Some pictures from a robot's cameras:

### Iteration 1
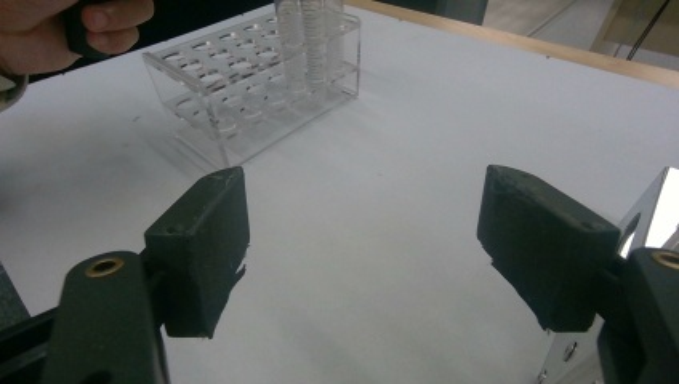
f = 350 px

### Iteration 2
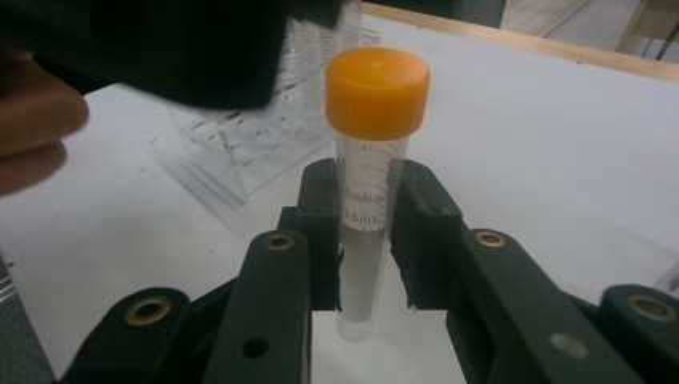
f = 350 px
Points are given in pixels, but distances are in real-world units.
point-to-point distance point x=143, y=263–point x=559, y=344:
9.3 inches.
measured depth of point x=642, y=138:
10.9 inches.
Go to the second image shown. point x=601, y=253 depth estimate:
8.1 inches.
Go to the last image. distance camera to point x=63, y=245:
9.4 inches.
